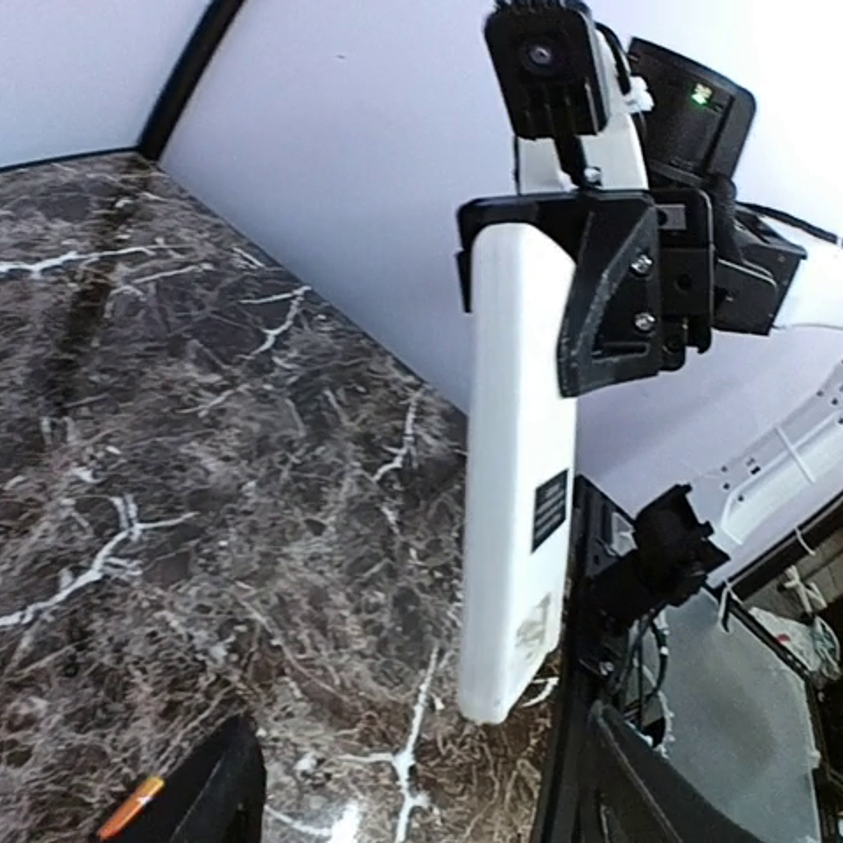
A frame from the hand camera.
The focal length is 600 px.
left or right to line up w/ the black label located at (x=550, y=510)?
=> right
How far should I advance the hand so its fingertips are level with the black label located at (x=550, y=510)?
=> 0.074 m
